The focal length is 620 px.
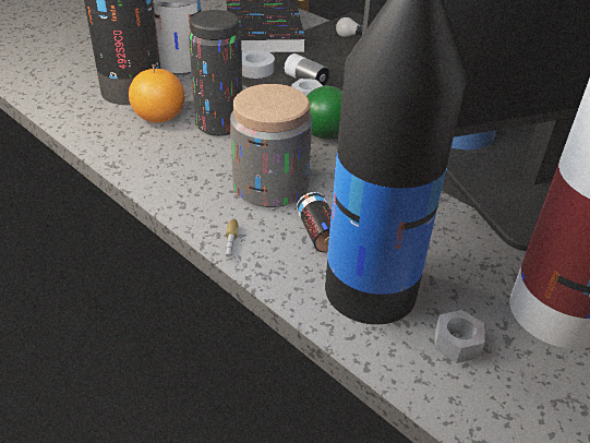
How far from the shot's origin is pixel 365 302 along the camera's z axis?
1.818 ft

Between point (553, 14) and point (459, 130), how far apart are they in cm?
13.1

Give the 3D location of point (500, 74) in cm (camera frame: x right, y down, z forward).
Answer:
(19.4, -13.9, 59.5)

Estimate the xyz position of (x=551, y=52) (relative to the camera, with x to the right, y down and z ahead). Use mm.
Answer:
(243, -160, 599)

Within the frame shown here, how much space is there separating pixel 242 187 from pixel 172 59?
0.328 metres

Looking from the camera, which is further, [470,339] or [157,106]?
[157,106]

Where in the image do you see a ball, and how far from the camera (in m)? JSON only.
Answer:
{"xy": [325, 111], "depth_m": 0.761}

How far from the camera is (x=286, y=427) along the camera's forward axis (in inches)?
59.28

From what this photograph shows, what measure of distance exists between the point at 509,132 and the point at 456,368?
41.1 centimetres

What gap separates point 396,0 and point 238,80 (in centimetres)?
37.7

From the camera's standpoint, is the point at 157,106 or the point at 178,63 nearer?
the point at 157,106

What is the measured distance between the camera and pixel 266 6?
1092mm

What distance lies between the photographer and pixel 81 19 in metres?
1.086

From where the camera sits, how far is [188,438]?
4.833 feet

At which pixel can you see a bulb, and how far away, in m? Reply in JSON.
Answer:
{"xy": [348, 27], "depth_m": 1.031}

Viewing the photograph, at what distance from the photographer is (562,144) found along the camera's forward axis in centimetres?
70.0

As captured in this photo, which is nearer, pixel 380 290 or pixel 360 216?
pixel 360 216

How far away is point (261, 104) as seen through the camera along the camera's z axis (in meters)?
0.648

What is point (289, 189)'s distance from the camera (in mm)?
680

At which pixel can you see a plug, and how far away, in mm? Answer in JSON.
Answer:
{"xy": [231, 236], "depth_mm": 644}
